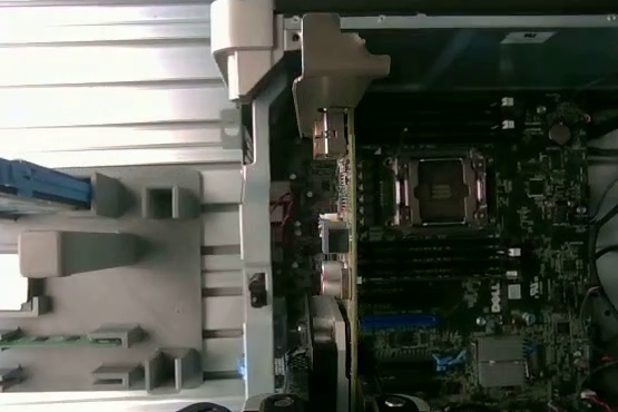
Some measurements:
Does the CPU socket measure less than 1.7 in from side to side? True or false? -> False
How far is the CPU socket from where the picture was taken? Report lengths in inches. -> About 15.8 in
